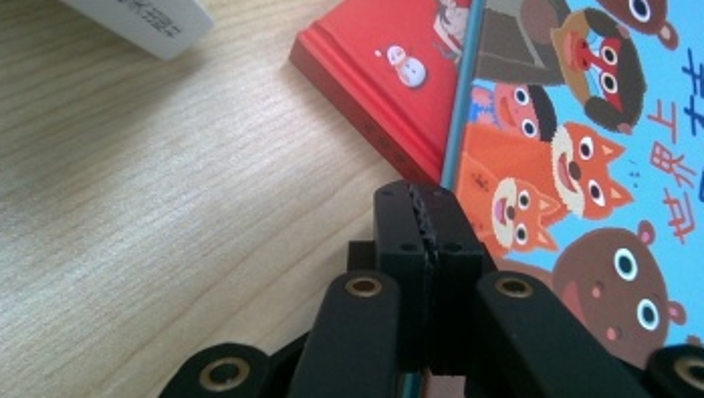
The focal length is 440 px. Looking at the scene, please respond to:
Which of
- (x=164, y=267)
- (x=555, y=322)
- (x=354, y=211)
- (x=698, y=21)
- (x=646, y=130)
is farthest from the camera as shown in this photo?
(x=698, y=21)

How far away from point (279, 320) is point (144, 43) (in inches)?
2.75

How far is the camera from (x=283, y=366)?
0.065m

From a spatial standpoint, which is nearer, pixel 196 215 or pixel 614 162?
pixel 196 215

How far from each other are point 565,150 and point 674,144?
5.3 centimetres

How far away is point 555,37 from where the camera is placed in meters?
0.142

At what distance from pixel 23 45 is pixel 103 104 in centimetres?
2.1

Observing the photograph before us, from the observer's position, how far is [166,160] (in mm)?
106

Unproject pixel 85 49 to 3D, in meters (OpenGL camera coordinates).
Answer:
(-0.063, 0.036, -0.106)

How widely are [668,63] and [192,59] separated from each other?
0.550ft

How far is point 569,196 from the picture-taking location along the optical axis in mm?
118

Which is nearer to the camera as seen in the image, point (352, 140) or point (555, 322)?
point (555, 322)

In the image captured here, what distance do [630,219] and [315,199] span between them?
9.9 centimetres

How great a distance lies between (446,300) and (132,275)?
6.9 cm

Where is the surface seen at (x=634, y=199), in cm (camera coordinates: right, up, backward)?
(9.2, 0.0, -13.9)

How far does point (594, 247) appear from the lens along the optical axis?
0.117 m

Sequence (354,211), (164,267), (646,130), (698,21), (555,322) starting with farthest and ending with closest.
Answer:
(698,21) > (646,130) > (354,211) > (164,267) > (555,322)

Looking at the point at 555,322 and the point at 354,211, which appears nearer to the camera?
the point at 555,322

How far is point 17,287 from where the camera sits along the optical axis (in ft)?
0.295

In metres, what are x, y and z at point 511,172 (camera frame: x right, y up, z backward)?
(0.044, 0.007, -0.119)

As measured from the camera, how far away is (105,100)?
105mm

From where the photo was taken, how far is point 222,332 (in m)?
0.101

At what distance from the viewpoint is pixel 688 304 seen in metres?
0.132
